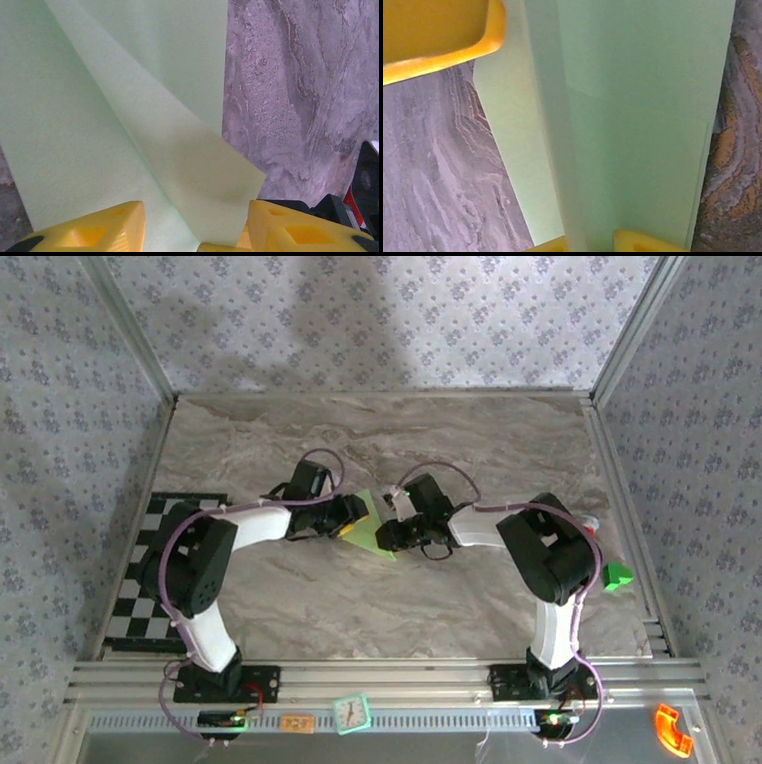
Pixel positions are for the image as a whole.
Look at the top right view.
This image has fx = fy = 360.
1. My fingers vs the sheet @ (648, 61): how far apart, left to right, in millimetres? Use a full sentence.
The left/right displacement of the sheet @ (648, 61) relative to the tool tip is 12 millimetres to the right.
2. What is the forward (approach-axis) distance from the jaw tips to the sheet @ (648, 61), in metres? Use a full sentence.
The approach-axis offset between the TCP and the sheet @ (648, 61) is 0.018 metres.
